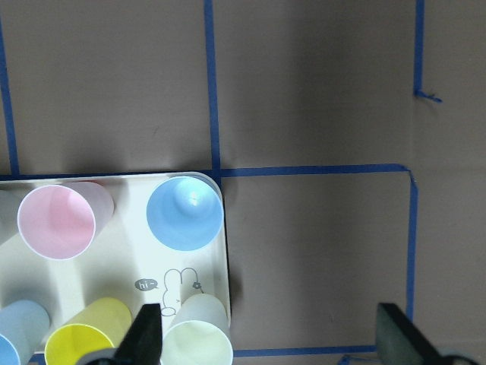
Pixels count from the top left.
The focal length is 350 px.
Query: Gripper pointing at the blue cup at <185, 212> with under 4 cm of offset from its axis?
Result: No
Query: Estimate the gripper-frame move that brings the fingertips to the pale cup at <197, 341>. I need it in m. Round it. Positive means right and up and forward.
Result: [-0.07, -0.17, 0.26]
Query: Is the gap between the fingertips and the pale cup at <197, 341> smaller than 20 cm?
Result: No
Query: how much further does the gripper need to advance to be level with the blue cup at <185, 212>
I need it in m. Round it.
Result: 0.27
